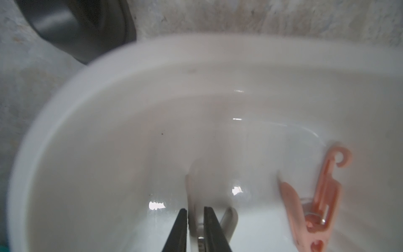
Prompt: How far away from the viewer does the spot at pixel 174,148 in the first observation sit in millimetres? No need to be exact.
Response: 99 mm

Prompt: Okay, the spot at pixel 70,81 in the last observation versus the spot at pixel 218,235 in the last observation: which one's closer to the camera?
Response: The spot at pixel 218,235 in the last observation

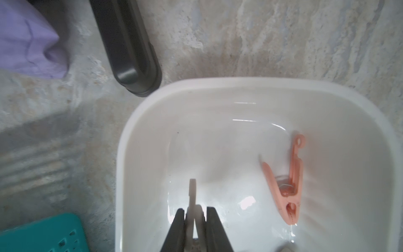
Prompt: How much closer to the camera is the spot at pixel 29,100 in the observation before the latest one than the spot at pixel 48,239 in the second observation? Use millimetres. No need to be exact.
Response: 29 mm

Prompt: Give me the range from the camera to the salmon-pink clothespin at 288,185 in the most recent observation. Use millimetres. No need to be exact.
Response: 136 mm

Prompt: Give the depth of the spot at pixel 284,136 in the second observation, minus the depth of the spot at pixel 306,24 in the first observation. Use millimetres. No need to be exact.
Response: 49 mm

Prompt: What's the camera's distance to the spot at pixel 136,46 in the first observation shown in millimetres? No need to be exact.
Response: 88 mm

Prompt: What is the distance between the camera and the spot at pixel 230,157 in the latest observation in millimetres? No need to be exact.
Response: 146 mm

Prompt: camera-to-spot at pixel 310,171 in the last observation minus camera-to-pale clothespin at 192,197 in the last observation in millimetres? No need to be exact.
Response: 28 mm

